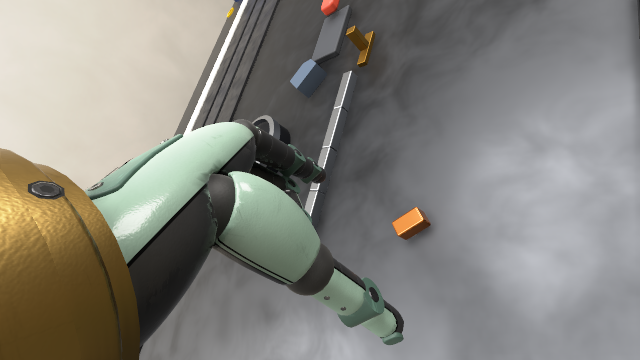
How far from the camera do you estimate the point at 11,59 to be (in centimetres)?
118.8

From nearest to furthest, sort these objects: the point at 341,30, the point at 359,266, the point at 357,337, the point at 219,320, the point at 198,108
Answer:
the point at 357,337, the point at 359,266, the point at 219,320, the point at 341,30, the point at 198,108

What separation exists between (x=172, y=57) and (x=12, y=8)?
0.627 meters

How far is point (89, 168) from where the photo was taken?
4.466ft

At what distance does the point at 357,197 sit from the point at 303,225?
23.5 centimetres

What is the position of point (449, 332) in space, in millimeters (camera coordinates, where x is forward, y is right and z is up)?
(207, 95, -112)

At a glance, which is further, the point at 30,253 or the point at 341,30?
the point at 341,30

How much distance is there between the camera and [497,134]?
23.8 centimetres

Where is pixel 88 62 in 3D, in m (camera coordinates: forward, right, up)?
(1.364, -1.126, 0.571)

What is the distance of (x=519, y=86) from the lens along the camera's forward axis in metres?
0.240

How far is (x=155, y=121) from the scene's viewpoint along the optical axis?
1562 millimetres

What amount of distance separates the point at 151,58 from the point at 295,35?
4.377ft

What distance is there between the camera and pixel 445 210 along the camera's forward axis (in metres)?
0.243

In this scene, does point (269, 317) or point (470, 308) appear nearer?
point (470, 308)

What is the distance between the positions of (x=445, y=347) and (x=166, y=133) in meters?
1.741

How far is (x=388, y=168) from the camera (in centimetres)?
30.3

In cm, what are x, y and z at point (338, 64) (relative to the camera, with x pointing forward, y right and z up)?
(45.0, 3.0, 18.5)

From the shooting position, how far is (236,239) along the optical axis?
76mm

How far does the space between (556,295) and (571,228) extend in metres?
0.044

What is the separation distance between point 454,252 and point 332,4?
0.442 m

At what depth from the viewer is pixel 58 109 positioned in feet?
4.224

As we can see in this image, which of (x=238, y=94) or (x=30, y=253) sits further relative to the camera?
(x=238, y=94)

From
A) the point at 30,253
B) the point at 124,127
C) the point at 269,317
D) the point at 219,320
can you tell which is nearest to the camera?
the point at 30,253
